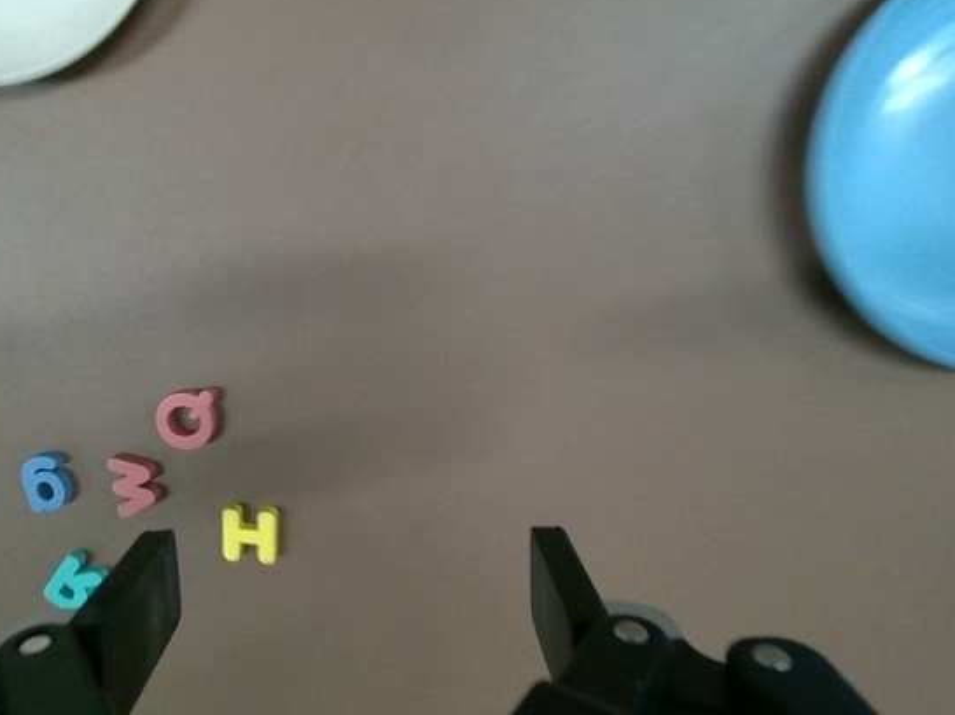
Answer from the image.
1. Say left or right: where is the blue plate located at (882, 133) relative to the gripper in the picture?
right
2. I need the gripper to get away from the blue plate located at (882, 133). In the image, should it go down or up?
down
